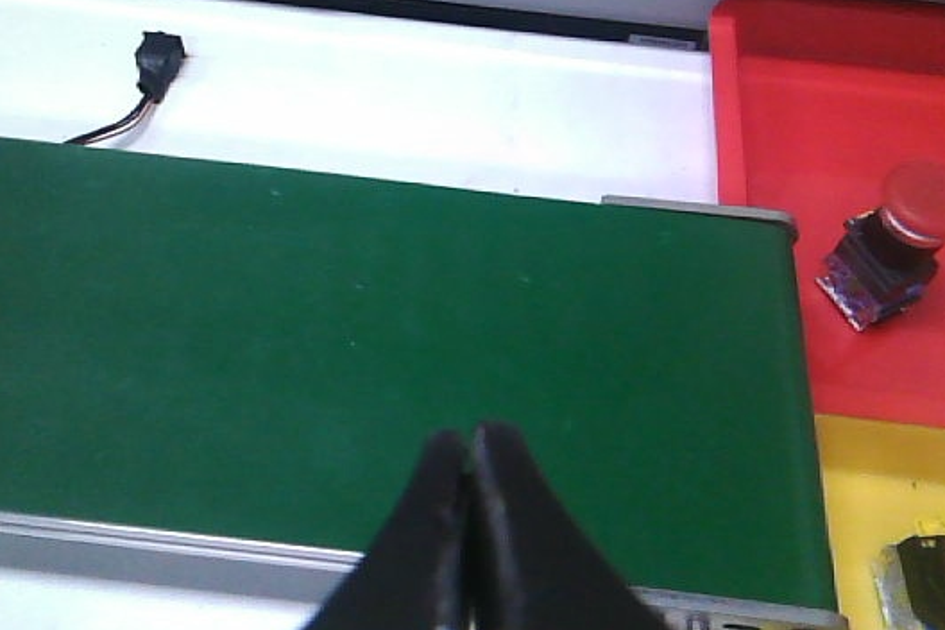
Right now, the yellow tray @ <893, 475> is 29.4 centimetres from the gripper tips.
The approach-axis offset between the TCP and the red button is 22.4 centimetres.
Along the gripper's pointing direction, the red tray @ <834, 88> lies ahead of the fingertips by 38.1 centimetres.
The side offset from the fingertips to the red button works out to 17.8 centimetres to the right.
